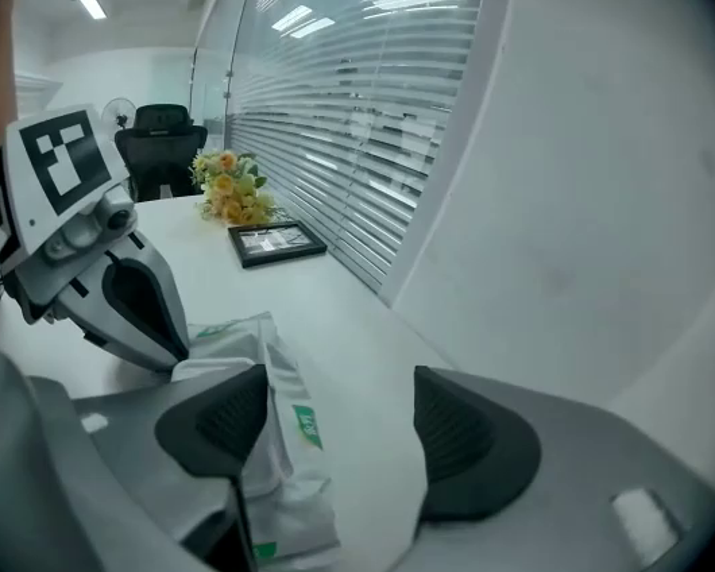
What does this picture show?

A wrist-camera view shows open gripper jaws over a white table with a white and green plastic package, a black picture frame and yellow-orange flowers, while another gripper with a black-and-white marker reaches in from the left.

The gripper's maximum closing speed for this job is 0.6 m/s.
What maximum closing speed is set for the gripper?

0.6 m/s

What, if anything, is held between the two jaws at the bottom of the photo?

Nothing is held between them; the jaws are open.

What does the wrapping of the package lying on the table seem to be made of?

It seems to be made of thin, flexible plastic.

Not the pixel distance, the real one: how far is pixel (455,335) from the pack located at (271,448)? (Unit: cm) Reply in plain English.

The actual distance between pixel (455,335) and the pack located at (271,448) is close to 24cm.

